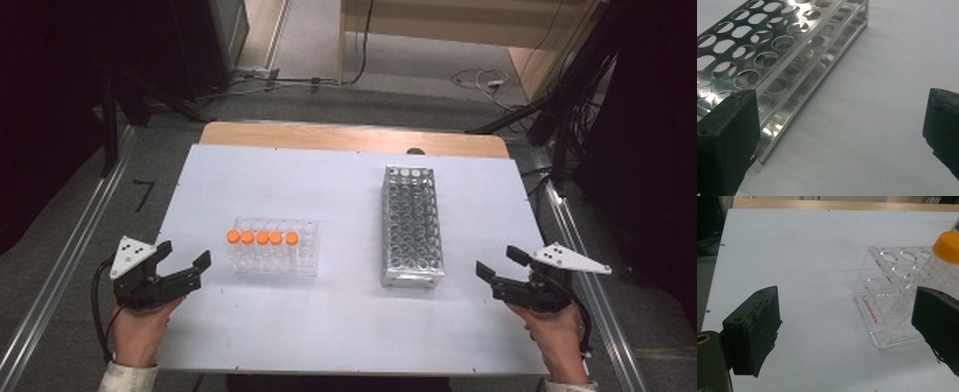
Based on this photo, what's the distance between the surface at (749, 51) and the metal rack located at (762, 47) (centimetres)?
~1.1 centimetres.

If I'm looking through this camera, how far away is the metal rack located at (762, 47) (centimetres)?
~19.0 centimetres.

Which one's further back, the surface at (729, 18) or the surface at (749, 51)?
The surface at (729, 18).

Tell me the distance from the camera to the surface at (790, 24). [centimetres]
~20.8 centimetres.

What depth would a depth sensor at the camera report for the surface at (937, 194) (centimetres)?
~17.3 centimetres.

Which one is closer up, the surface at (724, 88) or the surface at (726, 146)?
The surface at (726, 146).

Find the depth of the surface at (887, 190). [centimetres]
~17.8 centimetres.

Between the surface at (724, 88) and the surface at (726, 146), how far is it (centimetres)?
~10.5 centimetres.

